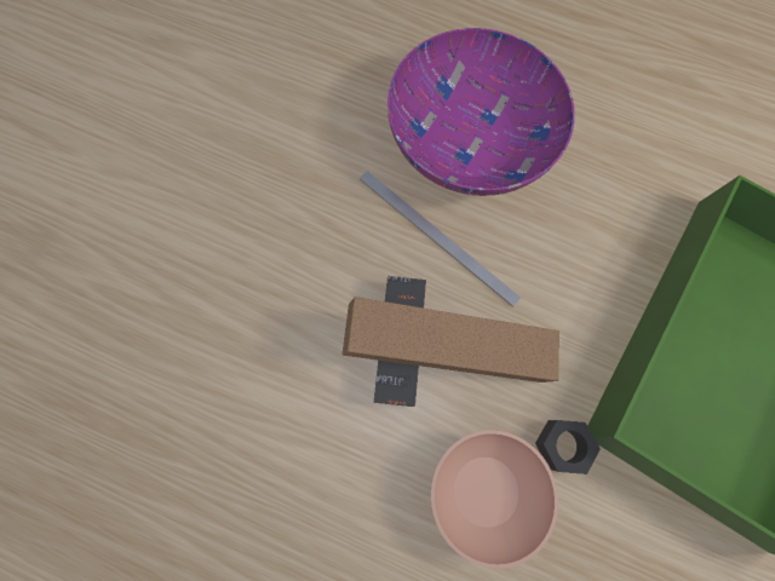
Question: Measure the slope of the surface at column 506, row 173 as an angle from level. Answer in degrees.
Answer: 34 deg

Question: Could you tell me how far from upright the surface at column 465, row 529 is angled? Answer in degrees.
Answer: 45 deg

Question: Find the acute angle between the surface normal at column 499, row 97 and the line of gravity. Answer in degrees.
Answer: 32 deg

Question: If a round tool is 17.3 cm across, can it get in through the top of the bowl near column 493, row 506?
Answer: no

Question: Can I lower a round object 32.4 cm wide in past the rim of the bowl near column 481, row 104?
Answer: no

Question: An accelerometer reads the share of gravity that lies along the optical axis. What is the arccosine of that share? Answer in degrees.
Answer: 15 deg

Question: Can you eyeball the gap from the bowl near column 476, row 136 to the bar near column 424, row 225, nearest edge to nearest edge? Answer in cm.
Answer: 3.2 cm

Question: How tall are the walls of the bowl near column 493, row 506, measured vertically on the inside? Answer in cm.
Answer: 2.6 cm

